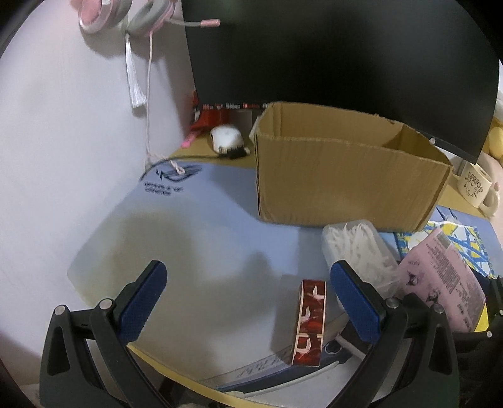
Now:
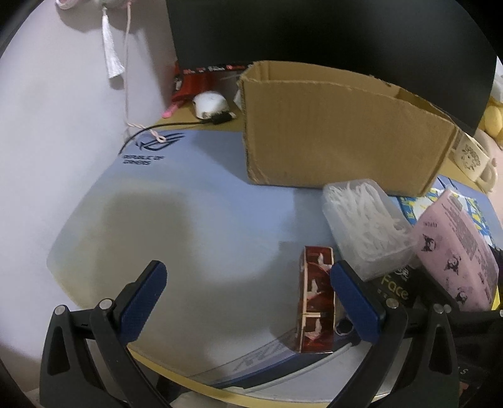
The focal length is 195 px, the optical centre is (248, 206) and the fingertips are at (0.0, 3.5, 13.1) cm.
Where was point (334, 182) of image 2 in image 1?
[333, 224]
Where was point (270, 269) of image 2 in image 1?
[272, 297]
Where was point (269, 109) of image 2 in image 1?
[278, 162]
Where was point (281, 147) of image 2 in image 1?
[288, 193]
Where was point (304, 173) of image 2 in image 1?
[308, 214]
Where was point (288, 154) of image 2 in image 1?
[293, 199]
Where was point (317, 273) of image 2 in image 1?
[311, 302]
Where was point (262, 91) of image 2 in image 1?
[272, 147]
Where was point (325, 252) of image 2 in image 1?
[319, 285]
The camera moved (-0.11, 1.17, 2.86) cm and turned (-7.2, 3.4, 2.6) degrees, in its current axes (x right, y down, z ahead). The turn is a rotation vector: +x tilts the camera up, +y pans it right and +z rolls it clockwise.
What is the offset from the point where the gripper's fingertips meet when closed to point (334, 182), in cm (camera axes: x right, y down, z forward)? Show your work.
Same point in image 1: (333, 224)
Lens distortion: small
Without the rotation = (333, 224) rotated by (7.2, -3.4, -2.6) degrees = (320, 196)
Shift in x = 320 − 334 = -14 px
Pixels from centre = 320 − 248 = 72 px
Depth = (focal length × move right − pixels from centre × move ahead) ÷ shift = (195 × (-0.11) − 72 × 2.86) ÷ (-14) = (-21.45 − 205.92) ÷ (-14) = -227.37 ÷ (-14) = 16.2 cm
Right of the camera ≈ 7.7 cm
Down from the camera ≈ -2.1 cm
From the fingertips = (right, down, depth) − fingertips = (7.7, -2.1, 16.2) − (0.0, 3.5, 13.1) = (7.7, -5.6, 3.1) cm
Is that point where the fingertips would close? no
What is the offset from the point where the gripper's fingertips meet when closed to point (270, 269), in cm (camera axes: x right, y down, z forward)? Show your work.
Same point in image 1: (272, 297)
Lens distortion: small
Without the rotation = (272, 297) rotated by (7.2, -3.4, -2.6) degrees = (263, 267)
Shift in x = 263 − 270 = -7 px, too small to triangulate
Depth by eye ≈ 14.1 cm
Right of the camera ≈ 1.6 cm
Down from the camera ≈ 4.8 cm
From the fingertips = (right, down, depth) − fingertips = (1.6, 4.8, 14.1) − (0.0, 3.5, 13.1) = (1.6, 1.3, 1.0) cm
Is that point where the fingertips would close? maybe
